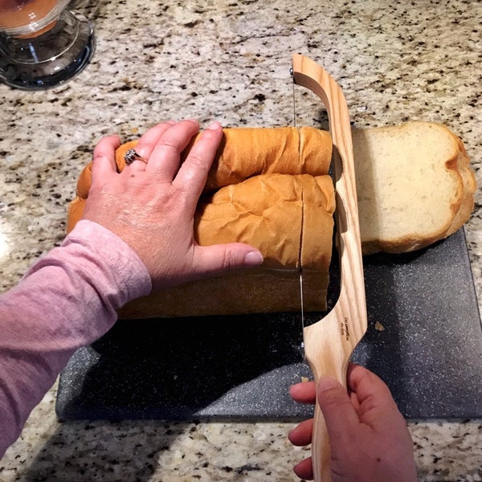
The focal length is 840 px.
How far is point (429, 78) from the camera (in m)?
0.860
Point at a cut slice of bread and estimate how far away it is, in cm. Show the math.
Position in the image: (410, 185)
Endpoints: (398, 251), (421, 121)
Span in the image = √((421 − 398)² + (251 − 121)²) = 132 px
Real span ≈ 11.7 cm
Distance = focal length × real span / span in the image = 840 × 11.7 / 132 = 74.5 cm
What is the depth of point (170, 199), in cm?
64.5
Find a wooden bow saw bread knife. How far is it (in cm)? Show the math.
Position in the image: (350, 298)
Endpoints: (328, 481), (334, 83)
Span in the image = √((334 − 328)² + (481 − 83)²) = 398 px
Real span ≈ 30.2 cm
Distance = focal length × real span / span in the image = 840 × 30.2 / 398 = 63.7 cm
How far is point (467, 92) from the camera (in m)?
0.849
